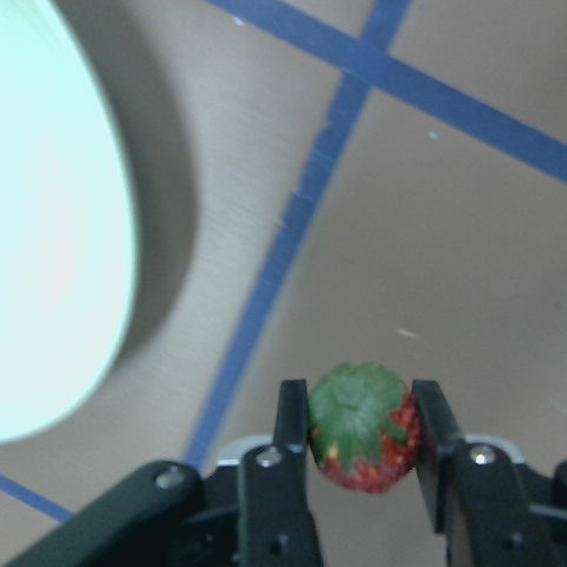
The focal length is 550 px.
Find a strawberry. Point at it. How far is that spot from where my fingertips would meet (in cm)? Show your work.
Where the fingertips would meet: pixel (360, 416), depth ≈ 15.9 cm
Strawberry: pixel (362, 406), depth ≈ 13.0 cm
Forward = object depth − fingertip depth = 13.0 − 15.9 = -2.9 cm
Right of the fingertips ≈ -0.2 cm
Down from the fingertips ≈ -0.9 cm
Straight-line distance = √(forward² + right² + down²) = √((-2.9)² + (-0.2)² + (-0.9)²) = 3.0 cm
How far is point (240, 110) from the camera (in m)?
0.177
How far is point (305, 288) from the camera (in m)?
0.194
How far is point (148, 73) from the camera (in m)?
0.178
